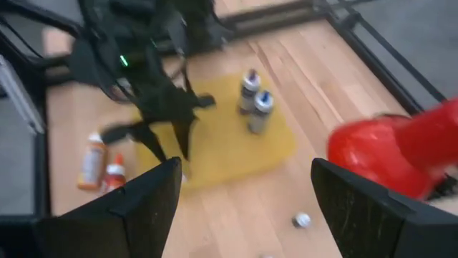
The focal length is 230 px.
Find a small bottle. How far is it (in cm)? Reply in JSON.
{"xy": [89, 178], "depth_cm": 38.0}
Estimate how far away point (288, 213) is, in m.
0.394
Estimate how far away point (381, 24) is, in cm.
195.8
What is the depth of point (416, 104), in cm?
49.0
